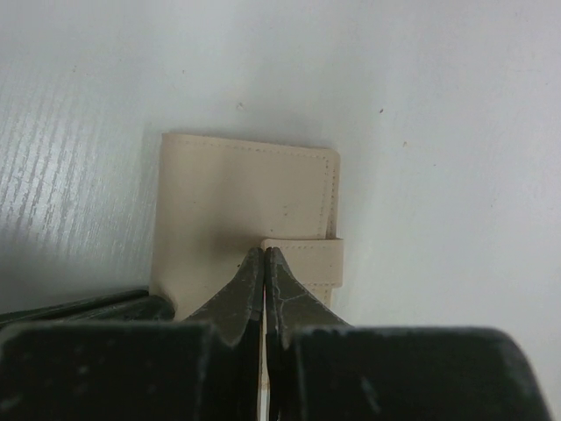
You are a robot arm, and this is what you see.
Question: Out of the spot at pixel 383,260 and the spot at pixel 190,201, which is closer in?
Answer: The spot at pixel 190,201.

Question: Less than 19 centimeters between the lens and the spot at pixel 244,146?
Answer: Yes.

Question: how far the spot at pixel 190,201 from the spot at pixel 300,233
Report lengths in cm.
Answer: 4.8 centimeters.

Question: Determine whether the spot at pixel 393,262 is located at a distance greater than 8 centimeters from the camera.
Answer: Yes.

